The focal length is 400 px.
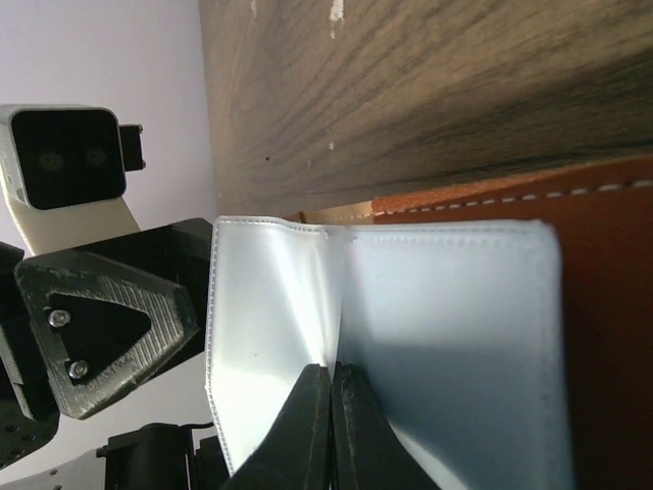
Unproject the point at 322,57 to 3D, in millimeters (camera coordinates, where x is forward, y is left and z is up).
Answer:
(189, 1, 89)

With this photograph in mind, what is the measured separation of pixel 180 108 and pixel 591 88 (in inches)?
27.10

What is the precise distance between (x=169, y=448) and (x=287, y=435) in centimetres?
39.1

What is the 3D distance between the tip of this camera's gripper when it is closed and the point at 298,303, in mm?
22

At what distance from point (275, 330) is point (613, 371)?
0.236 ft

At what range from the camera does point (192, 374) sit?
27.38 inches

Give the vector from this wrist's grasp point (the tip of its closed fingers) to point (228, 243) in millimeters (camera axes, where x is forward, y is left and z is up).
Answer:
(18, 29, 35)

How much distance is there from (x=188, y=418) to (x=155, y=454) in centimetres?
34.9

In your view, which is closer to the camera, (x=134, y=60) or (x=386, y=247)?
(x=386, y=247)

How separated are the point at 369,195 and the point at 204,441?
355mm

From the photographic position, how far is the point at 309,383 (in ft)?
0.268

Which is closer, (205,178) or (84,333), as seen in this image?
(84,333)

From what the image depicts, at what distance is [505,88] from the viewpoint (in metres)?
0.092

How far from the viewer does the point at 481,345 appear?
0.063 meters

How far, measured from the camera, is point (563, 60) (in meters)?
0.078

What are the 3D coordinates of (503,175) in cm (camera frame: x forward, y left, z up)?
(9.5, -4.3, 1.7)

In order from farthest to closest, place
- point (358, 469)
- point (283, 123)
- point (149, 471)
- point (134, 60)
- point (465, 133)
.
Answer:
point (134, 60), point (149, 471), point (283, 123), point (465, 133), point (358, 469)

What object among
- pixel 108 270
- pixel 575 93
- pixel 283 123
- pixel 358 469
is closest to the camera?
pixel 358 469

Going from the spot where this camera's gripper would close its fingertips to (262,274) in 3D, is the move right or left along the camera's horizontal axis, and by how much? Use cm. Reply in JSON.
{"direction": "left", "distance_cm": 1.8}

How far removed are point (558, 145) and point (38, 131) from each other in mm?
185

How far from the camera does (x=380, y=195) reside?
0.152m

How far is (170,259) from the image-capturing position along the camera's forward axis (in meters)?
0.196

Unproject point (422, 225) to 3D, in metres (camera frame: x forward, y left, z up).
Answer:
(0.070, -0.017, 0.004)

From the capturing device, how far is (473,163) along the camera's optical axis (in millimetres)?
104

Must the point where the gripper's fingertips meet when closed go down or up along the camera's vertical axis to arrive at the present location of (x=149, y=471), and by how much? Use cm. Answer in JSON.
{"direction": "down", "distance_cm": 17.1}

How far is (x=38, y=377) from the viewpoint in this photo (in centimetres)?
16.3

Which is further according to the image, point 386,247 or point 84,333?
point 84,333
